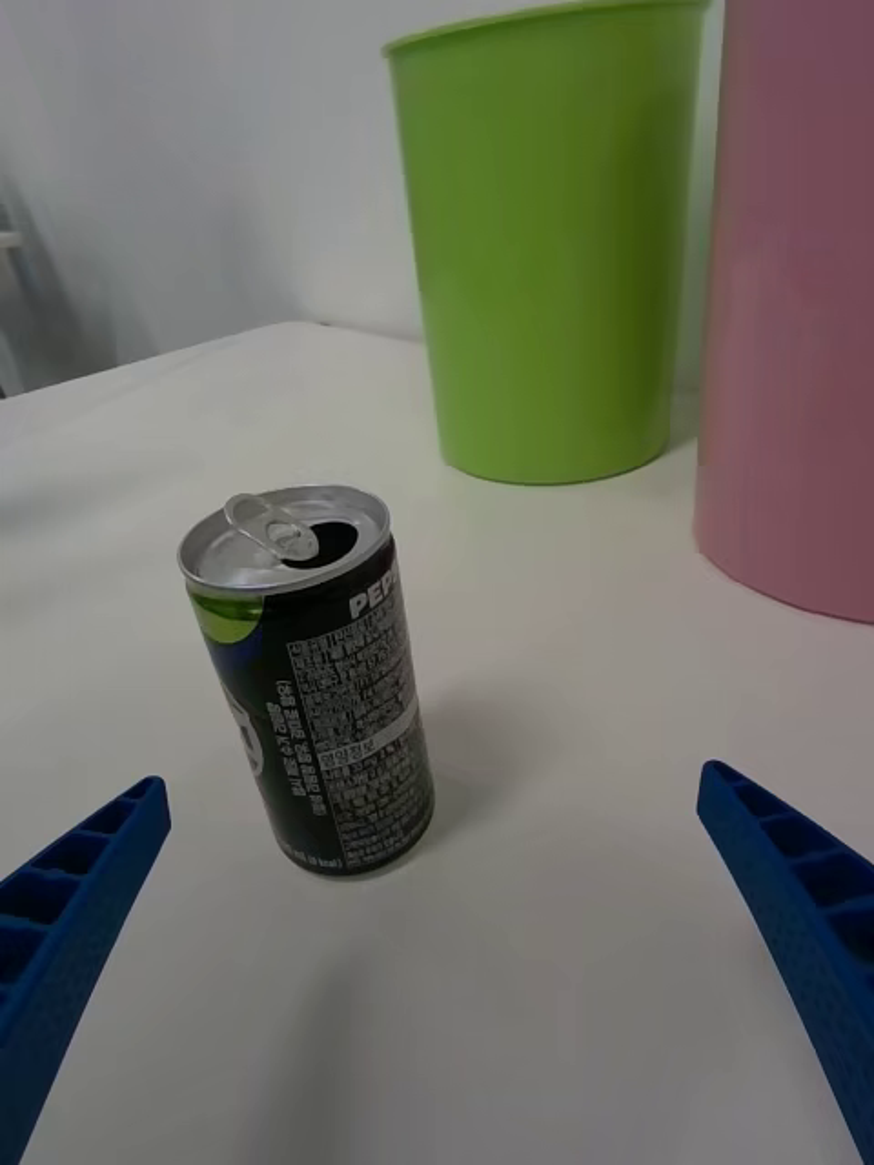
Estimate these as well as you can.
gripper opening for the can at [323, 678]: 4.8 centimetres
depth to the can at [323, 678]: 16.9 centimetres
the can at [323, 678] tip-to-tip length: 11.2 centimetres
